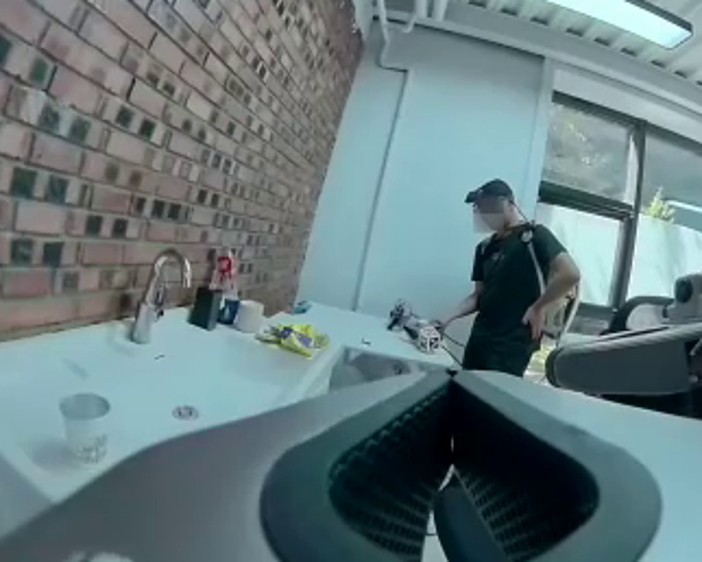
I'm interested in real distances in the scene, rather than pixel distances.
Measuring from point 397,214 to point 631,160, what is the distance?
205.7cm

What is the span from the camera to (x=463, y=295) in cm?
200.9

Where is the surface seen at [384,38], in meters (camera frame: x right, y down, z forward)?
(0.141, -1.607, 1.841)

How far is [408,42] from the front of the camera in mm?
1903

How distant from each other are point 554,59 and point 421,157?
4.152 ft

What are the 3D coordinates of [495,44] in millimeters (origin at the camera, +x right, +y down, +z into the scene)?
(950, -1672, 1784)

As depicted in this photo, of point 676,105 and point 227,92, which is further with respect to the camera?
point 676,105

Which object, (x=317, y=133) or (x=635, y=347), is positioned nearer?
(x=635, y=347)

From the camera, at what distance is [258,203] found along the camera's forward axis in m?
1.410

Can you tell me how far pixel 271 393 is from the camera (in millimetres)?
864

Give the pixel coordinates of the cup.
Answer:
(83,425)

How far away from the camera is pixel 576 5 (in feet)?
3.111

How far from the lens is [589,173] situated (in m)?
2.018

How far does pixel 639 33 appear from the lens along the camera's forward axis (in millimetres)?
910

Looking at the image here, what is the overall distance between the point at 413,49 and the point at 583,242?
6.414ft

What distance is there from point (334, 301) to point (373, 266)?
13.22 inches

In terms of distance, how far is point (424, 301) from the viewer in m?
2.063
